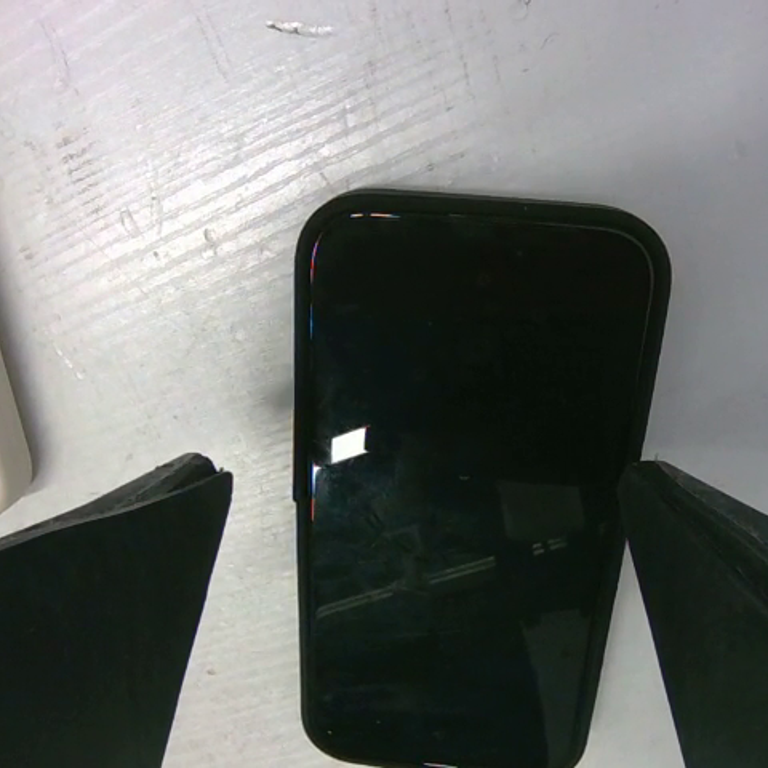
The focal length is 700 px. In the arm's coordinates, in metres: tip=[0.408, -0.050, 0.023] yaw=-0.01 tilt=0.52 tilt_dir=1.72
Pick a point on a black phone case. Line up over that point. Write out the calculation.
Black phone case: pixel (392, 200)
Where the gripper would land: (425, 454)
Offset right in the picture ≈ -0.007 m
Offset up in the picture ≈ 0.055 m
Picture right, in the arm's axes = (cos(yaw), sin(yaw)) = (cos(-0.01), sin(-0.01)) = (1.000, -0.010)
Picture up, in the arm's axes = (-sin(yaw), cos(yaw)) = (0.010, 1.000)
Move = offset right · picture right + offset up · picture up = -0.007 · (1.000, -0.010) + 0.055 · (0.010, 1.000) = (-0.006, 0.055) m
New position = tip + move = (0.408, -0.050) + (-0.006, 0.055) = (0.402, 0.005) m
Distance to move = √((-0.006)² + 0.055²) = 0.055 m
Lined up before the move (within 0.02 m)? 0.055 ≥ 0.02, so no
